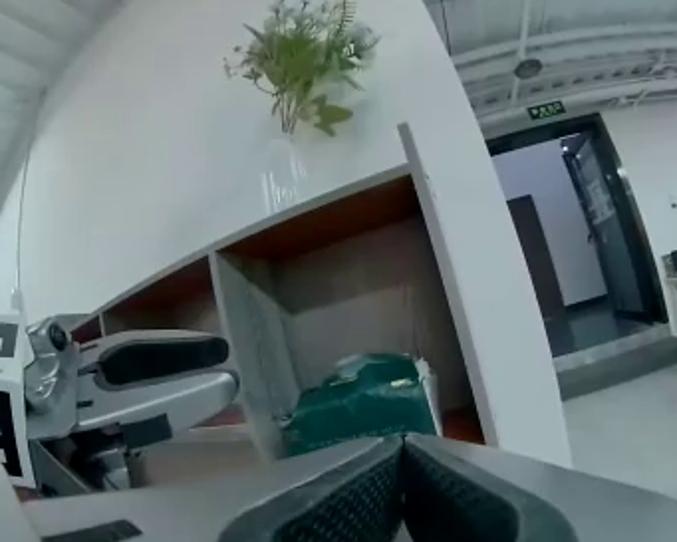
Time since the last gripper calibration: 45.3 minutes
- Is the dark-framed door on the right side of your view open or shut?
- It's open
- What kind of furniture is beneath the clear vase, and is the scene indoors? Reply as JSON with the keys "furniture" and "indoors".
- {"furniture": "shelf unit with open compartments", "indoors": true}
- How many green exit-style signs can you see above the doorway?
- Just one
- Out of the pack located at <354, 402> and point <616, 139>, which is closer in? Reply in plain English.
- In the depth comparison of the pack located at <354, 402> and point <616, 139>, the closer one is the pack located at <354, 402>.
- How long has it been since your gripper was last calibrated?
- It has been 45.3 minutes since my gripper was last calibrated.
- i need the depth for point <515, 199>
A rough figure will do. Reply in plain English.
- From the lens, point <515, 199> is about 3.0 m away.
- Quick one: point <445, 267> or point <616, 205>, which is farther out from the camera? Reply in plain English.
- Out of point <616, 205> and point <445, 267>, the one further from the camera is point <616, 205>.
- depth from camera for point <624, 374>
A rough figure will do. Reply in plain English.
- Seen from the camera, point <624, 374> lies at a depth of 1.8 m.
